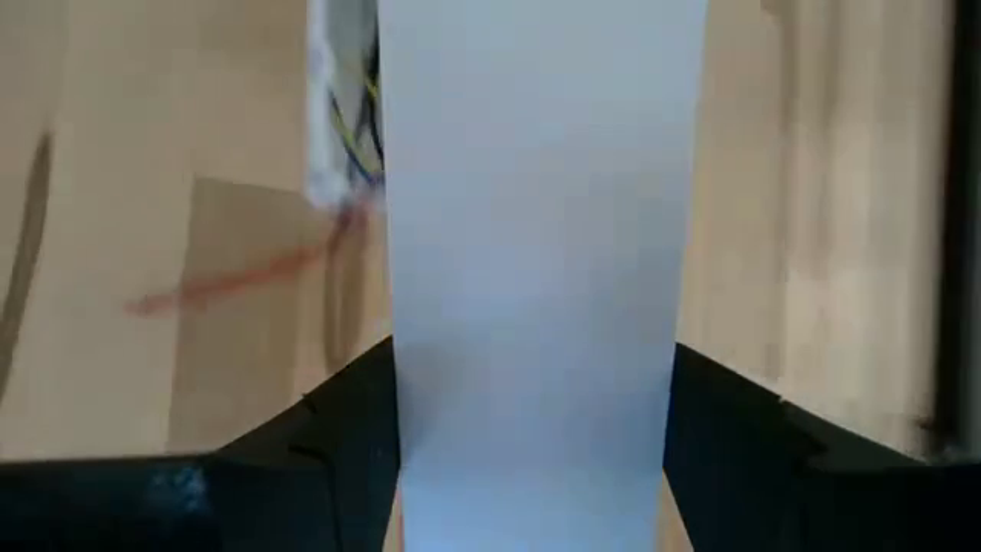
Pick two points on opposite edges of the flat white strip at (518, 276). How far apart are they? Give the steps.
True span ≈ 5.0 cm
Edge pixels: (391, 276), (679, 276)
Apparent span = 679 − 391 = 288 px
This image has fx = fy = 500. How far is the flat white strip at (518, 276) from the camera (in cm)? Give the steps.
Depth = focal length × true span ÷ apparent span = 500 × 5.0 ÷ 288 = 8.7 cm
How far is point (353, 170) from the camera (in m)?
0.21
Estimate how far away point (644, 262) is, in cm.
8.6
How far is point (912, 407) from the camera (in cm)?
39.5
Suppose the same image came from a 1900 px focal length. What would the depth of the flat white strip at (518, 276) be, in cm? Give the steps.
Depth = focal length × true span ÷ apparent span = 1900 × 5.0 ÷ 288 = 33.0 cm
